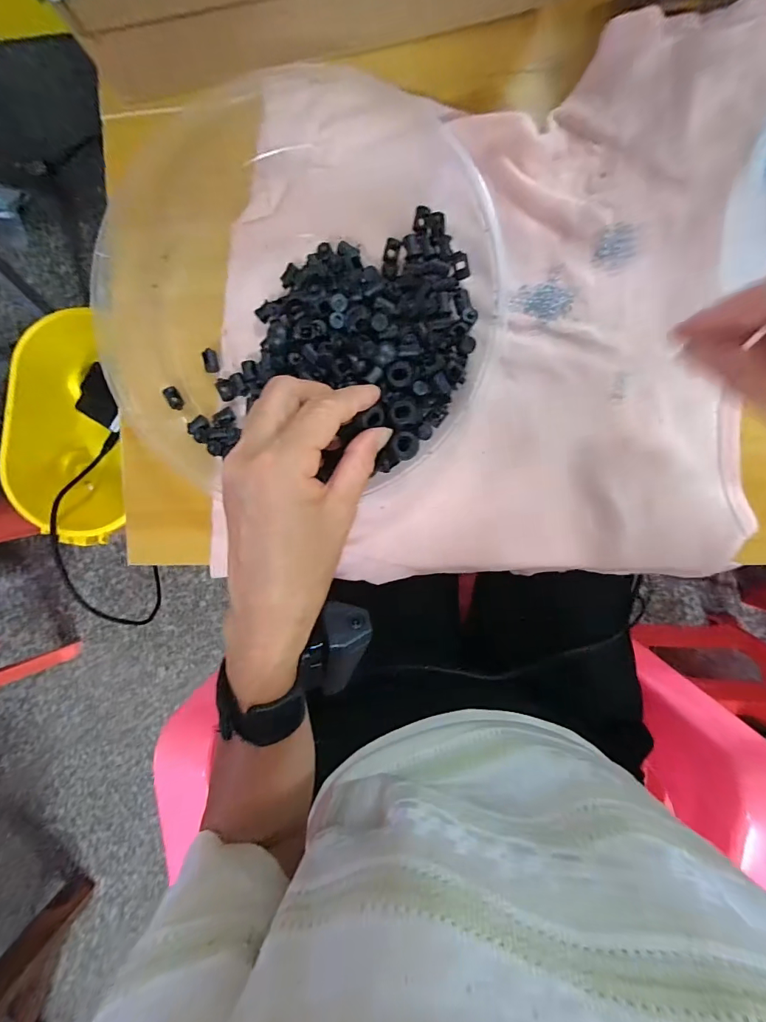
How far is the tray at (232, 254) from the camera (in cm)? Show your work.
Edge pixels: (210, 94), (210, 489)
Physical span ≈ 23.9 cm
Span in pixels = 489 − 94 = 395 px
Focal length ≈ 430 px
Distance = focal length × physical span / span in pixels = 430 × 23.9 / 395 = 26.0 cm
